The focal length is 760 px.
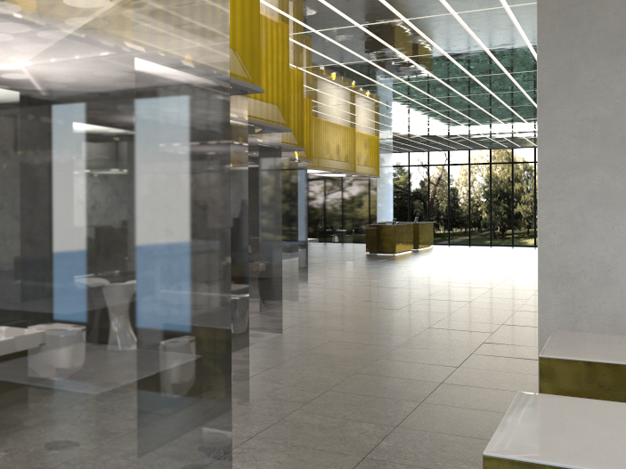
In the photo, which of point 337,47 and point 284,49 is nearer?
point 284,49

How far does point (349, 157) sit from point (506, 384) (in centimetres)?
2325

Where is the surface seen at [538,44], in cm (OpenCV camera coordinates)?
(268, -232, 986)

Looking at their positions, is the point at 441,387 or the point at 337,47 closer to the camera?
the point at 441,387

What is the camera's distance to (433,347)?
45.1 ft

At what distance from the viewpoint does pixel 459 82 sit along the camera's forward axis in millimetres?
22335

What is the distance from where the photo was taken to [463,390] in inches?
419

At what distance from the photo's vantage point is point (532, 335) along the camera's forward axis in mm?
15280

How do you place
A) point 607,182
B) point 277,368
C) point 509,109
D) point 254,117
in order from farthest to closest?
1. point 509,109
2. point 254,117
3. point 277,368
4. point 607,182

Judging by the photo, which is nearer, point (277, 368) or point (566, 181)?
point (566, 181)

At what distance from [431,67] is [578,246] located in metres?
10.8

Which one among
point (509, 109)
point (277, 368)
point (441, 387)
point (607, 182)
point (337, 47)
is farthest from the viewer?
point (509, 109)

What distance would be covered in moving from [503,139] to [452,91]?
18697mm

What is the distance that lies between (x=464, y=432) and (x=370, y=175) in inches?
1164

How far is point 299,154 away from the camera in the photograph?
78.2ft

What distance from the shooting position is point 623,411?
17.0 ft

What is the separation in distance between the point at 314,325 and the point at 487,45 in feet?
23.5

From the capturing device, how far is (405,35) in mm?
15922

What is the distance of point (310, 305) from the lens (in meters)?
19.0

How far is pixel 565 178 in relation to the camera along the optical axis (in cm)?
982

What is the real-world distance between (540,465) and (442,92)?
20.9 metres

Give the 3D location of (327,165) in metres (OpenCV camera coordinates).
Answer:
(0.51, -2.75, 31.03)

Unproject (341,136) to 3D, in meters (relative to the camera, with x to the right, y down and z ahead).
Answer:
(1.14, -4.13, 32.66)
